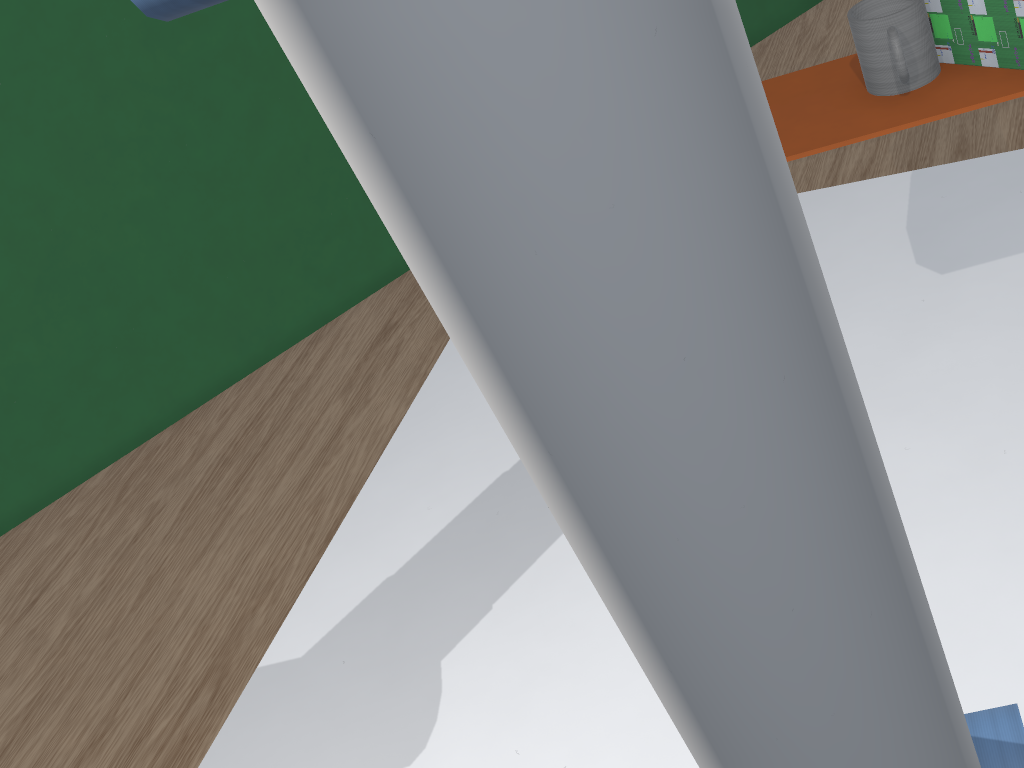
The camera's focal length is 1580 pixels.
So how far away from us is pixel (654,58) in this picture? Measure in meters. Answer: Approx. 0.17 meters
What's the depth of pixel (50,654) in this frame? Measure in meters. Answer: Approx. 2.70 meters
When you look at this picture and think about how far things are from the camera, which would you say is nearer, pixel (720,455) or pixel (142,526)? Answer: Pixel (720,455)
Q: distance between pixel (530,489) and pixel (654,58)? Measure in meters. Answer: Approx. 0.77 meters
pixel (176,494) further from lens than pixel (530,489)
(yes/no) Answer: Yes
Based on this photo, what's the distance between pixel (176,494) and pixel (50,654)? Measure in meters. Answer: Approx. 0.45 meters
